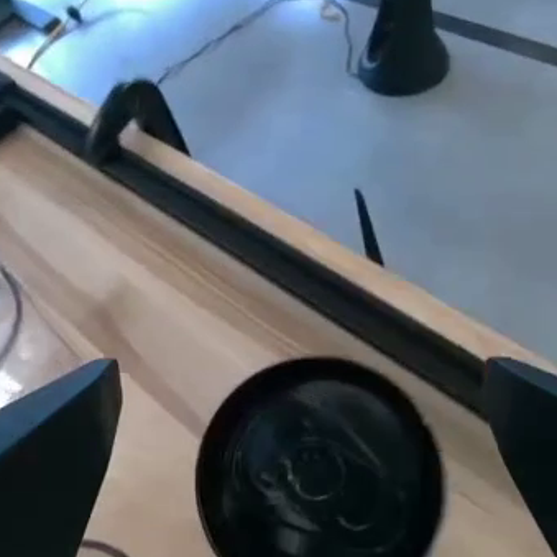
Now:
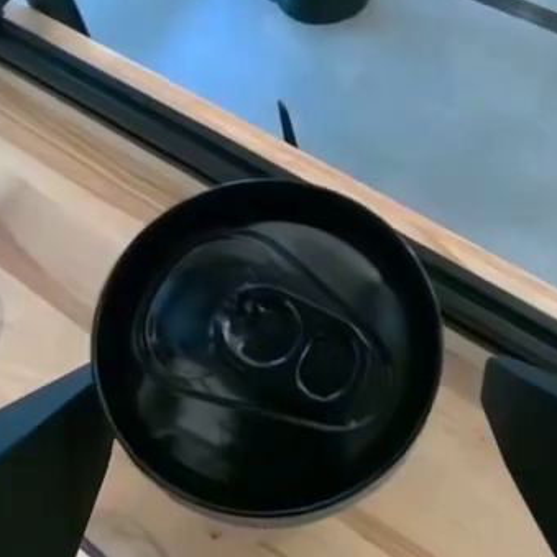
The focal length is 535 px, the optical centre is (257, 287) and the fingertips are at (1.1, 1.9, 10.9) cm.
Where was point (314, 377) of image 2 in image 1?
[349, 511]
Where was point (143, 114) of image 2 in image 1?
[230, 227]
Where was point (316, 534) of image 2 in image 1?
out of view
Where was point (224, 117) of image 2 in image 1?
[303, 231]
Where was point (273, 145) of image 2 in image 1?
[342, 256]
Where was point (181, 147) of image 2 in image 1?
[260, 256]
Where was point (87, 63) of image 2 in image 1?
[185, 183]
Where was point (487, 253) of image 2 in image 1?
[527, 353]
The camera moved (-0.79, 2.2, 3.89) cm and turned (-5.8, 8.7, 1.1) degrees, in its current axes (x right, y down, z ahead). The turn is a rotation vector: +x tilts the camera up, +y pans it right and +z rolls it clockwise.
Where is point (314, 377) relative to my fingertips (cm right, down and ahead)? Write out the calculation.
Match in image 1: (349, 511)
Lens distortion: small
With the camera's turn undone = (349, 511) rotated by (5.8, -8.7, -1.1) degrees = (269, 446)
Disparity in y = 446 - 377 = 69 px
Pixels from centre = 446 - 287 = 159 px
Depth = (focal length * move down - pixels from centre * move ahead) / disparity = (535 * 2.2 - 159 * 3.89) / 69 = (1177 - 618.51) / 69 = 558.49 / 69 = 8.1 cm
Right of the camera = (x - centre x) * depth / focal length = (314 - 257) * 8.1 / 535 = 0.9 cm
Down from the camera = (y - centre y) * depth / focal length = (377 - 287) * 8.1 / 535 = 1.4 cm
Offset = (right, down, depth) - fingertips = (0.9, 1.4, 8.1) - (1.1, 1.9, 10.9) = (-0.2, -0.5, -2.8) cm
Between the fingers? maybe
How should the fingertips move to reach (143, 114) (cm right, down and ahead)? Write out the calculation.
Match in image 1: (230, 227)
Lens distortion: small
With the camera's turn undone = (230, 227) rotated by (5.8, -8.7, -1.1) degrees = (144, 171)
Disparity in y = 171 - 114 = 57 px
Pixels from centre = 171 - 287 = -116 px
Depth = (focal length * move down - pixels from centre * move ahead) / disparity = (535 * 2.2 - (-116) * 3.89) / 57 = (1177 - (-451.24)) / 57 = 1628.24 / 57 = 28.6 cm
Right of the camera = (x - centre x) * depth / focal length = (143 - 257) * 28.6 / 535 = -6.1 cm
Down from the camera = (y - centre y) * depth / focal length = (114 - 287) * 28.6 / 535 = -9.2 cm
Offset = (right, down, depth) - fingertips = (-6.1, -9.2, 28.6) - (1.1, 1.9, 10.9) = (-7.2, -11.1, 17.7) cm
Between the fingers? no
